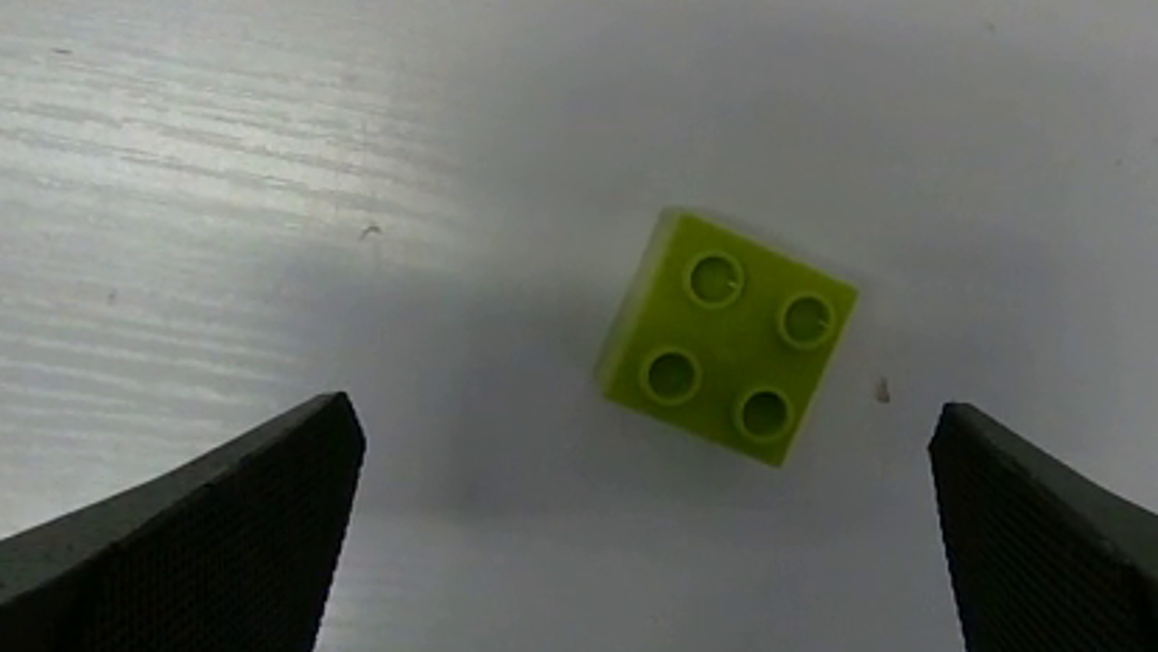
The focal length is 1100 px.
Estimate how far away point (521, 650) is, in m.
0.189
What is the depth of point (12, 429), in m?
0.172
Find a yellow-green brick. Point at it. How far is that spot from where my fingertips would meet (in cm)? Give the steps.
Where the fingertips would meet: pixel (640, 417), depth ≈ 14.9 cm
Yellow-green brick: pixel (731, 339), depth ≈ 17.4 cm
Forward = object depth - fingertip depth = 17.4 - 14.9 = 2.5 cm
Right of the fingertips ≈ 1.3 cm
Down from the fingertips ≈ -0.9 cm
Straight-line distance = √(forward² + right² + down²) = √(2.5² + 1.3² + (-0.9)²) = 3.0 cm
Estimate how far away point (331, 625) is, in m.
0.183
